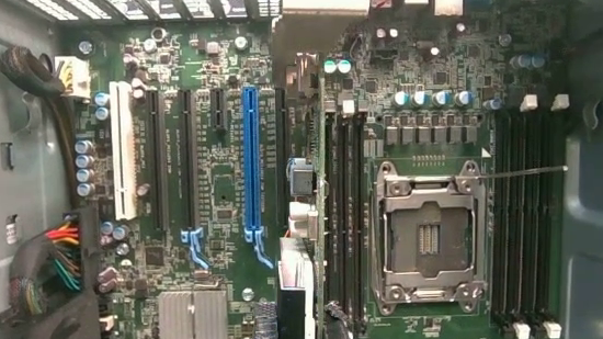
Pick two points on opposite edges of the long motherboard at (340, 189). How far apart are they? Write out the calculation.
True size ≈ 31.5 cm
Edge pixels: (79, 187), (560, 192)
Size in pixels = √((560 − 79)² + (192 − 187)²) = 481 px
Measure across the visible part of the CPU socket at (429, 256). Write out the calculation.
True size ≈ 8.3 cm
Edge pixels: (429, 177), (429, 302)
Size in pixels = 302 − 177 = 125 px
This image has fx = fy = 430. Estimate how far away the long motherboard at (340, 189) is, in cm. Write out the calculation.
Depth = focal length × true size / size in pixels = 430 × 31.5 / 481 = 28.2 cm
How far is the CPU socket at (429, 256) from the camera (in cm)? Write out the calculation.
Depth = focal length × true size / size in pixels = 430 × 8.3 / 125 = 28.6 cm
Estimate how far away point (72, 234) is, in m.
0.257
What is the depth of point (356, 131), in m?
0.275
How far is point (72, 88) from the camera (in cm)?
25.5
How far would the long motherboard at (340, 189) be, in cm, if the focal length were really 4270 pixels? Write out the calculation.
Depth = focal length × true size / size in pixels = 4270 × 31.5 / 481 = 279.6 cm
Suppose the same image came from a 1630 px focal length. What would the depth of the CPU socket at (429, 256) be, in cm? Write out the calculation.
Depth = focal length × true size / size in pixels = 1630 × 8.3 / 125 = 108.2 cm
